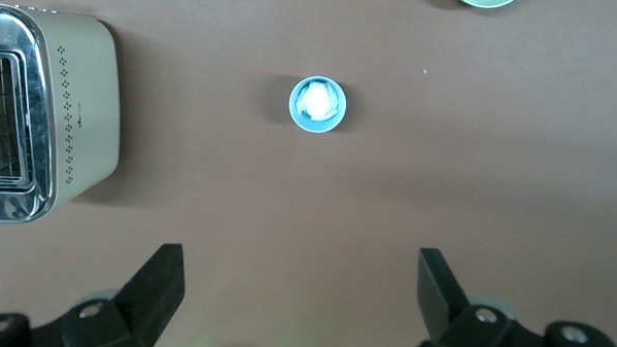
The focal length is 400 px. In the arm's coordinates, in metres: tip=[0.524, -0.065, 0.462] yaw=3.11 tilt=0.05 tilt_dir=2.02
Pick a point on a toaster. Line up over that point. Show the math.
Toaster: at (57, 88)
Going straight down, the gripper lands at: (313, 126)
Offset right in the image ~ -0.291 m
Offset up in the image ~ 0.065 m
Image right, in the arm's axes = (cos(yaw), sin(yaw)) = (cos(3.11), sin(3.11)) = (-1.000, 0.032)
Image up, in the arm's axes = (-sin(yaw), cos(yaw)) = (-0.032, -1.000)
Move = offset right * image right + offset up * image up = -0.291 * (-1.000, 0.032) + 0.065 * (-0.032, -1.000) = (0.289, -0.074) m
Goal = tip + move = (0.524, -0.065) + (0.289, -0.074) = (0.813, -0.139) m
Length of the move = sqrt(0.289**2 + (-0.074)**2) = 0.298 m
Lined up before the move (within 0.02 m)? 0.298 >= 0.02, so no
